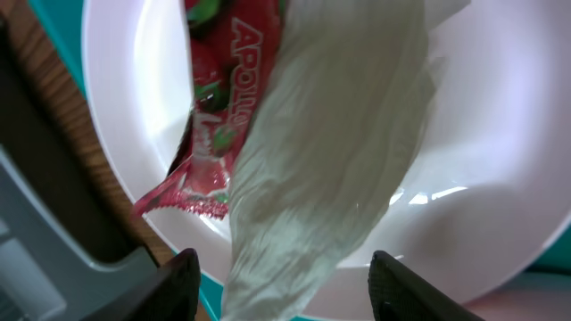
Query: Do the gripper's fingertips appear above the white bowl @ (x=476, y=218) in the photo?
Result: No.
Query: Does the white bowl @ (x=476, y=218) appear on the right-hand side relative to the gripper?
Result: Yes.
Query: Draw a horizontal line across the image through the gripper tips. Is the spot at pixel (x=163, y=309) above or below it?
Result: Below.
